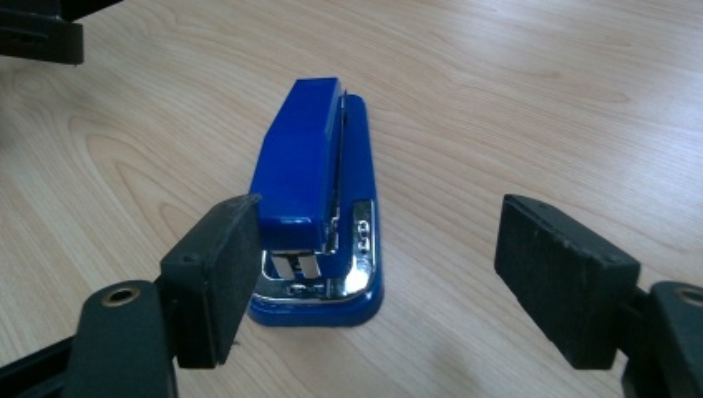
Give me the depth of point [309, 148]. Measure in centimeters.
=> 12.7 cm.
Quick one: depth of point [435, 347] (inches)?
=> 5.3 in.
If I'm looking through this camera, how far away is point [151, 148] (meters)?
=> 0.214 m.
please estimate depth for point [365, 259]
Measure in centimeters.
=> 14.4 cm.
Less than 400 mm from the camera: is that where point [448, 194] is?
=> Yes.
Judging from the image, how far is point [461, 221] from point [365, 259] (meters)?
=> 0.054 m.
